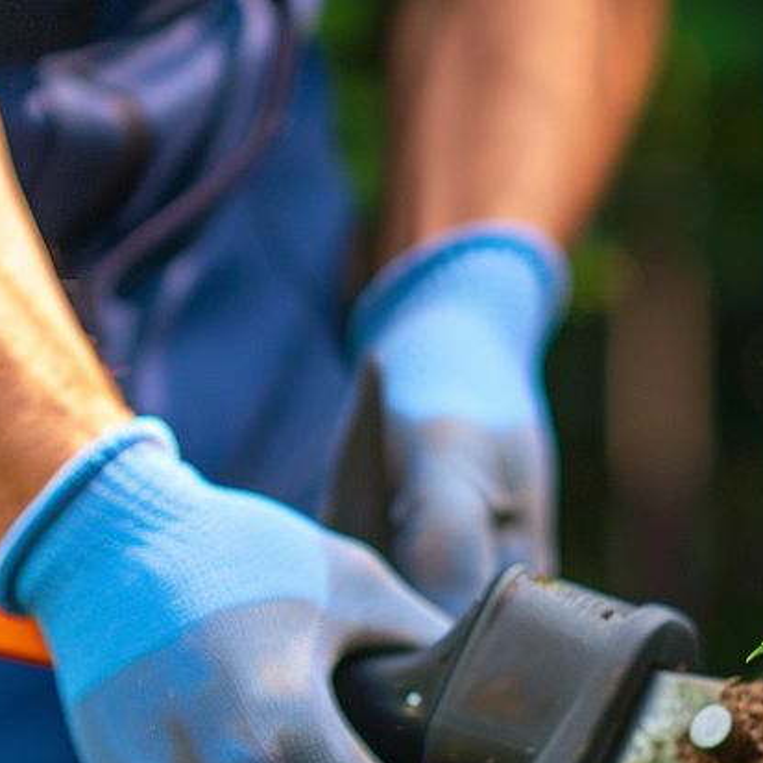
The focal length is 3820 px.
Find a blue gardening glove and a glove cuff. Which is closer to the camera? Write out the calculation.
Blue gardening glove: pixel (218, 673), depth: about 114.2 cm
Glove cuff: pixel (473, 276), depth: about 147.5 cm
Comparison: 114.2 < 147.5
Answer: blue gardening glove
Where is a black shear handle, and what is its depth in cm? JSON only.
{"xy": [503, 726], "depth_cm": 111.1}
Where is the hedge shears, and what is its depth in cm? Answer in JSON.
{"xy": [592, 745], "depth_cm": 108.8}
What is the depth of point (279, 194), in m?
1.393
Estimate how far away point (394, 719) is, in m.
1.155
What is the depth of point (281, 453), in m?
1.372
